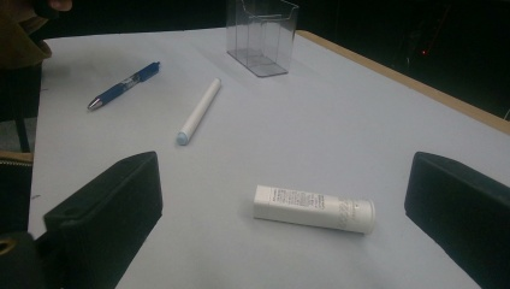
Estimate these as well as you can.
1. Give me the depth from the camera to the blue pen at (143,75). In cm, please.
37.4 cm
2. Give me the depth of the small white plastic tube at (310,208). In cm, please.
19.1 cm
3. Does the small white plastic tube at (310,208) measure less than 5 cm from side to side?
Yes
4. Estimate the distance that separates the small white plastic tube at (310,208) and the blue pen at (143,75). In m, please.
0.309 m
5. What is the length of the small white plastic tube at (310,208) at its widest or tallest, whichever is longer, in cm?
8.7 cm
